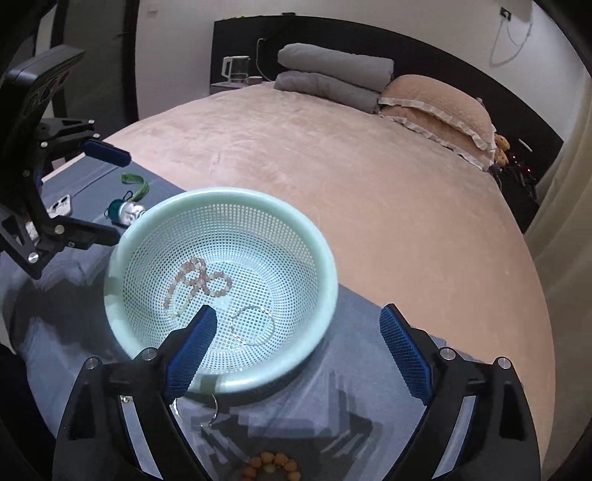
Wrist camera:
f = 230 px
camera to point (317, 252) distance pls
0.206 m

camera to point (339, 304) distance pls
0.248 m

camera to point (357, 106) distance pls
0.970 m

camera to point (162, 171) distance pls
0.376 m

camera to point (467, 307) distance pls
0.262 m

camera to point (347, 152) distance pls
0.536 m

